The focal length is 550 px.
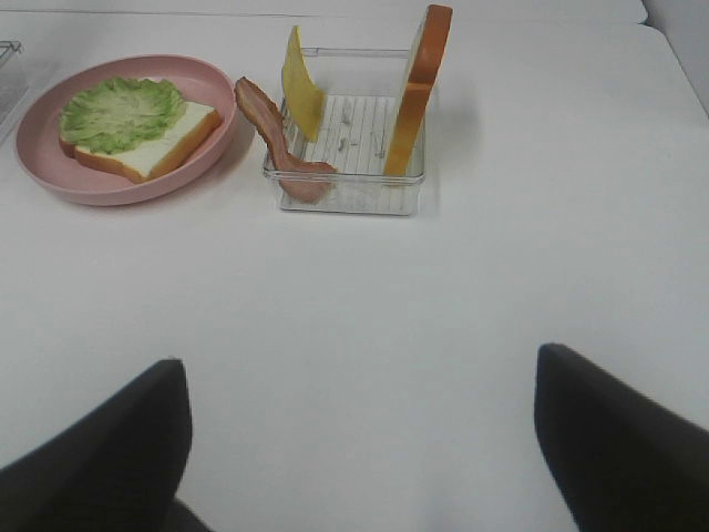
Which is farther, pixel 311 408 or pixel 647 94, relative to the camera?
pixel 647 94

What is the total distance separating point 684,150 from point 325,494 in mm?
443

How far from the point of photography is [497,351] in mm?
389

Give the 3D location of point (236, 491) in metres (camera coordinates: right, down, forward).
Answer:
(-0.071, 0.148, 0.335)

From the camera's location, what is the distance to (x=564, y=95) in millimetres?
578

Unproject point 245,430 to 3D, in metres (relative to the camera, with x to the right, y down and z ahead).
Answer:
(-0.070, 0.120, 0.359)

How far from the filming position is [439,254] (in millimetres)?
448

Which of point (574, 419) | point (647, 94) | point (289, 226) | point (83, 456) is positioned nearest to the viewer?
point (83, 456)

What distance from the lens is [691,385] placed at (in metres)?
0.370

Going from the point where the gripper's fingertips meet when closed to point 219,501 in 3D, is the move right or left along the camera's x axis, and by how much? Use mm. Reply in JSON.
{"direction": "left", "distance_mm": 80}

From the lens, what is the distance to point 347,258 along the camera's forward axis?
448 mm

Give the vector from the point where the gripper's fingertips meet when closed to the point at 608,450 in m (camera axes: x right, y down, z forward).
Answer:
(0.041, 0.002, -0.029)

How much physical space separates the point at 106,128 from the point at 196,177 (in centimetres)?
9.5

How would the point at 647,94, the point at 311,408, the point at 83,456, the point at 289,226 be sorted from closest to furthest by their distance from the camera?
the point at 83,456 < the point at 311,408 < the point at 289,226 < the point at 647,94

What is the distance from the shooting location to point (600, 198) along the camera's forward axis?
48.2 cm

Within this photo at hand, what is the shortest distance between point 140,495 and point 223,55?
62.1 centimetres

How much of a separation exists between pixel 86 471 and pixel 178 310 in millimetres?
357

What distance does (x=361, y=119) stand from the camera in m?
0.563

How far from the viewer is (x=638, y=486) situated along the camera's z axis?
83 mm

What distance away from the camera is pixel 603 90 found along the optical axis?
22.90 inches

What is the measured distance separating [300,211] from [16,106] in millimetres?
350

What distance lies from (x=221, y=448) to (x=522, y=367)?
0.677 ft

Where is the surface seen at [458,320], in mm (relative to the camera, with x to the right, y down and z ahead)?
(76, 56, 407)

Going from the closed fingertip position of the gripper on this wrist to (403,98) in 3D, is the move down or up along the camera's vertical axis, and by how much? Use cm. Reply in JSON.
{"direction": "up", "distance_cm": 14.5}

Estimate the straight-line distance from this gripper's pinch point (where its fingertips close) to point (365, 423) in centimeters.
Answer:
25.3

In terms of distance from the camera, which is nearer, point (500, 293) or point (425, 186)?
point (500, 293)
